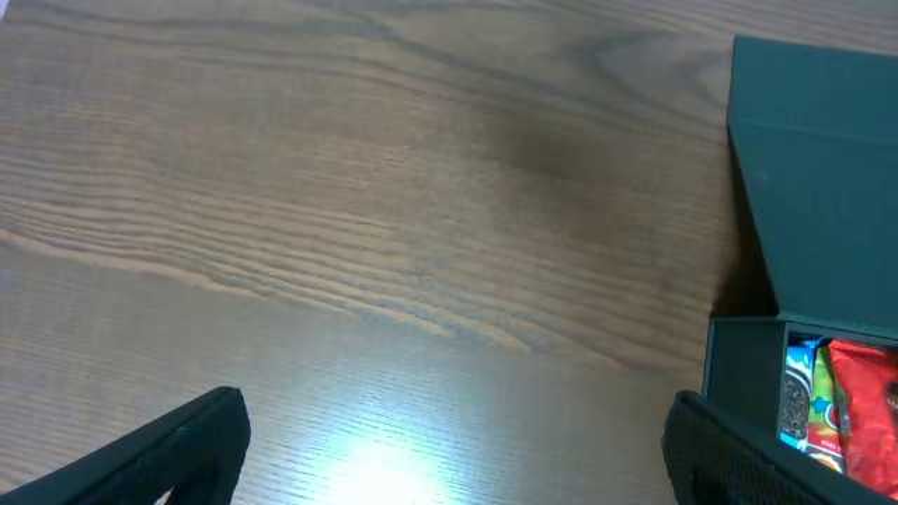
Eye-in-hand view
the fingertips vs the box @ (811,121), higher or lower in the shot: lower
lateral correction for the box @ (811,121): right
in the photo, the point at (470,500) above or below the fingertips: below
